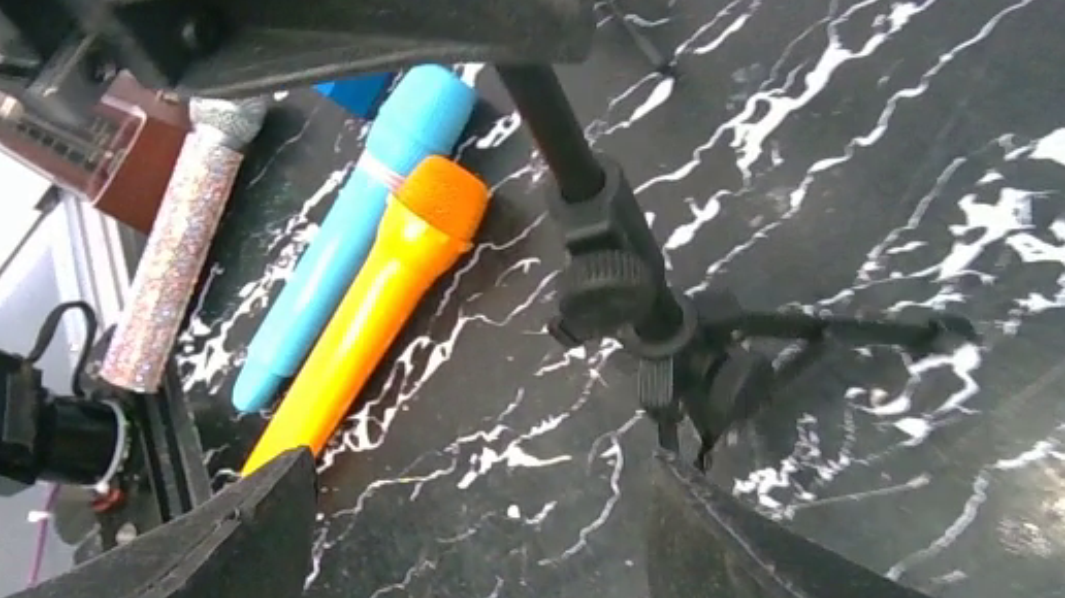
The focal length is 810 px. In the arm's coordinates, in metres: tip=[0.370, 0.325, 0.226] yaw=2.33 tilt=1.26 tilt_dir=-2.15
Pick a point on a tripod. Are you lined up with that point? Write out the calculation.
Tripod: pixel (700, 378)
Spot straight below the gripper: (794, 553)
Gap right in the picture ≈ 0.007 m (as if seen from straight overhead; perspective puts the point's pixel left of the landing spot)
Gap up in the picture ≈ 0.043 m
Picture right, in the arm's axes = (cos(yaw), sin(yaw)) = (cos(2.33), sin(2.33)) = (-0.688, 0.725)
Picture up, in the arm's axes = (-sin(yaw), cos(yaw)) = (-0.725, -0.688)
Move = gap right × picture right + gap up × picture up = 0.007 × (-0.688, 0.725) + 0.043 × (-0.725, -0.688) = (-0.036, -0.025) m
Target = tip + move = (0.370, 0.325) + (-0.036, -0.025) = (0.334, 0.300) m
Distance to move = √((-0.036)² + (-0.025)²) = 0.044 m
Lined up (within 0.02 m)? 0.044 ≥ 0.02, so no
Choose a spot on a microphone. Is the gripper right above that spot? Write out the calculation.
Microphone: pixel (422, 120)
Spot straight below the gripper: (794, 553)
Gap right in the picture ≈ -0.156 m
Gap up in the picture ≈ 0.232 m
Picture right, in the arm's axes = (cos(yaw), sin(yaw)) = (cos(2.33), sin(2.33)) = (-0.688, 0.725)
Picture up, in the arm's axes = (-sin(yaw), cos(yaw)) = (-0.725, -0.688)
Move = gap right × picture right + gap up × picture up = -0.156 × (-0.688, 0.725) + 0.232 × (-0.725, -0.688) = (-0.061, -0.273) m
Target = tip + move = (0.370, 0.325) + (-0.061, -0.273) = (0.309, 0.052) m
Distance to move = √((-0.061)² + (-0.273)²) = 0.280 m
Lined up (within 0.02 m)? 0.280 ≥ 0.02, so no
